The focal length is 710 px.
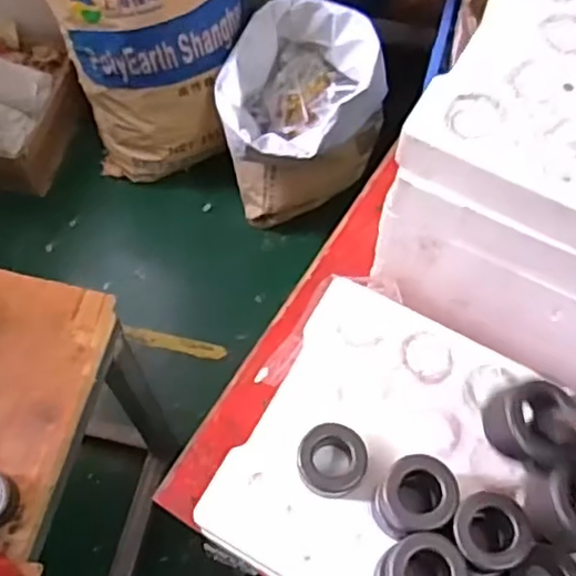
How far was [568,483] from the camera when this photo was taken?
502mm

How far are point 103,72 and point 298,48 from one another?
16.78 inches

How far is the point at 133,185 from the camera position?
5.624 feet

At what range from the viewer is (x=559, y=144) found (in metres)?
0.59

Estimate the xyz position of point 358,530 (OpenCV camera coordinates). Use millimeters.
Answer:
(63, 215, 626)

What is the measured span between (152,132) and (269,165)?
0.905ft

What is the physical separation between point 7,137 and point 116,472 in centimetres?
76.6

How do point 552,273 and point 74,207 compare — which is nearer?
point 552,273

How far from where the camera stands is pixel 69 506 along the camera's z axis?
1357 mm

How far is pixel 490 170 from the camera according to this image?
58.1 cm

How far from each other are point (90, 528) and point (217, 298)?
578mm

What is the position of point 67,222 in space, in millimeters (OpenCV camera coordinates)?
(-522, -155, 1667)

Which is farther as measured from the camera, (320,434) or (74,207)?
(74,207)

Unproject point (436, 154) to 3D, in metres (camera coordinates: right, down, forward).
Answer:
(0.125, -0.112, 0.596)

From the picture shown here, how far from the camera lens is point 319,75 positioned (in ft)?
5.08

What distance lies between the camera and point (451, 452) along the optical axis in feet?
2.17

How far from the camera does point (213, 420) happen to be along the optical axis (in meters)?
0.78

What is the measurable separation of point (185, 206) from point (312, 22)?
0.52 meters

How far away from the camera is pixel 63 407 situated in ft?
2.70

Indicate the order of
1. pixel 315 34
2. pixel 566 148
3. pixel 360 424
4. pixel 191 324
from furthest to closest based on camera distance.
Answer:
pixel 191 324, pixel 315 34, pixel 360 424, pixel 566 148

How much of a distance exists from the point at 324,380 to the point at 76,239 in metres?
1.14

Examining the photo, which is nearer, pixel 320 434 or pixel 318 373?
pixel 320 434

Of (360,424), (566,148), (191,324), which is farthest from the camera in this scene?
(191,324)
